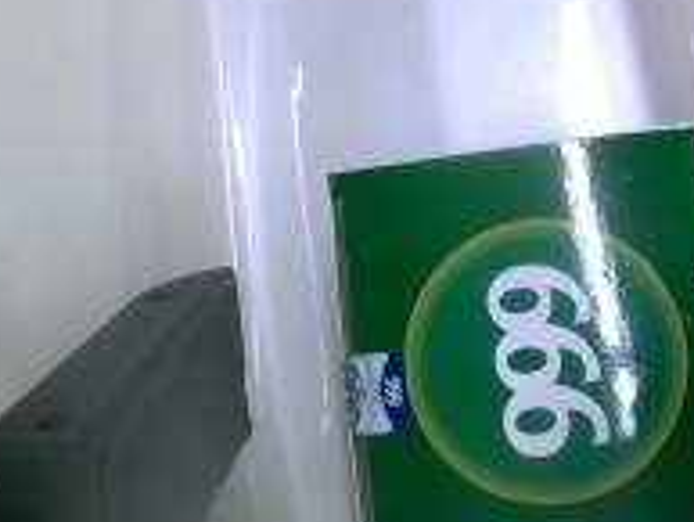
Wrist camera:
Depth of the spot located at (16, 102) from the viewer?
The depth is 16.0 centimetres.
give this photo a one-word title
packaging
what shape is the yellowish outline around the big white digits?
a circle
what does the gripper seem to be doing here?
it seems to be reaching for or handling a green box.
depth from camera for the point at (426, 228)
15.5 centimetres, roughly.
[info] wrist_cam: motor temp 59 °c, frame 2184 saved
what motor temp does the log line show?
59 °c
